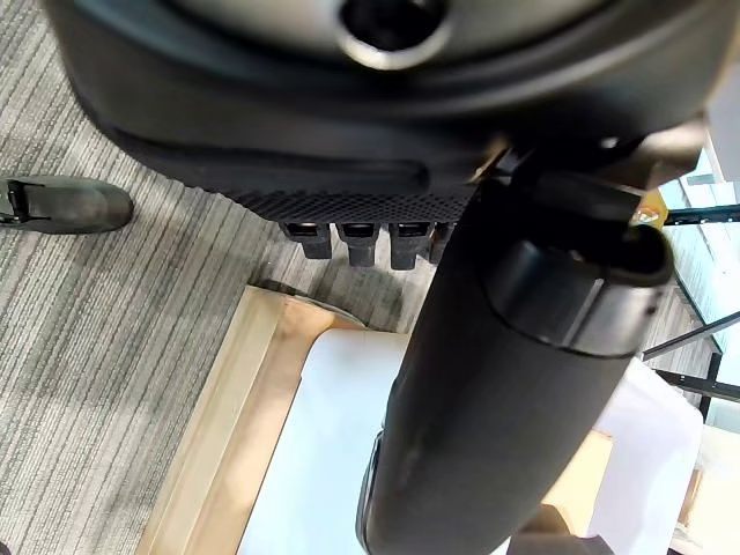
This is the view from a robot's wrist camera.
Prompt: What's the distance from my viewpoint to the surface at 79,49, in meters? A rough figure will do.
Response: Around 0.04 m.

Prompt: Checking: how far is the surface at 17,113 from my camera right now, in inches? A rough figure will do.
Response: Around 15 in.

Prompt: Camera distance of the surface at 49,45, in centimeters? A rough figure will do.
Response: Around 38 cm.

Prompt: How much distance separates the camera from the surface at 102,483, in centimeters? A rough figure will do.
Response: Around 46 cm.

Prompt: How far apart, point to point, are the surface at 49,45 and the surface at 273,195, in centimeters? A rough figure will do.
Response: Around 52 cm.

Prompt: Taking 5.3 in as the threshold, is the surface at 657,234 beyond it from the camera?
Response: No.

